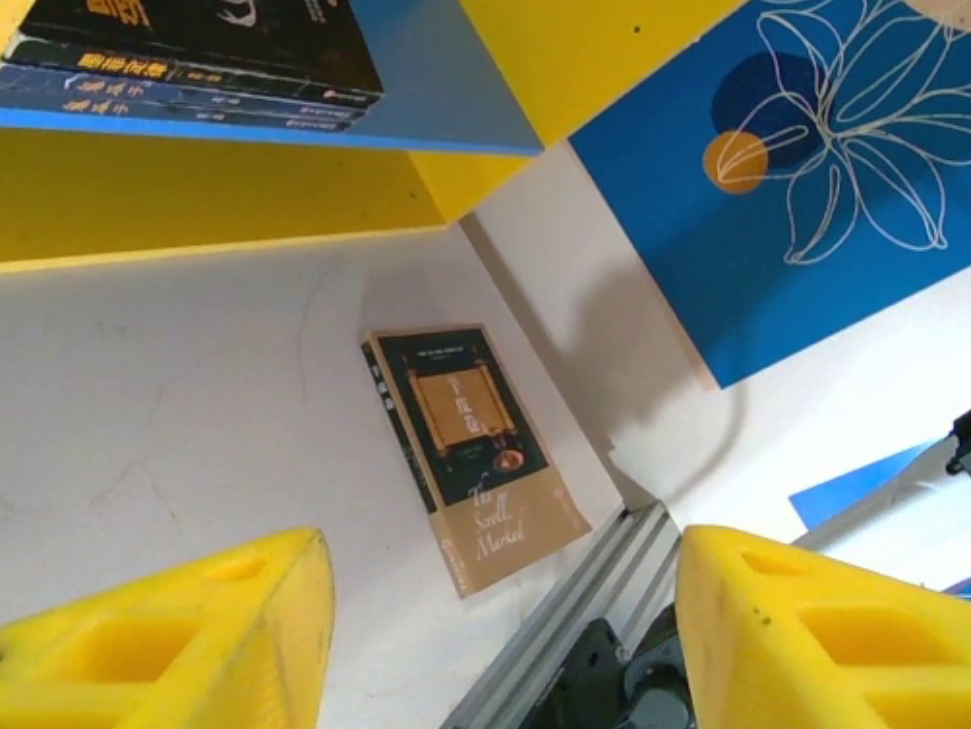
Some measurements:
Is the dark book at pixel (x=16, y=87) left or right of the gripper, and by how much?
left: 18.5 cm
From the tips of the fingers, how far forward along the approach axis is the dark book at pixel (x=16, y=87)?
22.1 cm
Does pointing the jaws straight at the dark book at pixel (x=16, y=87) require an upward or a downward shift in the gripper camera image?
up
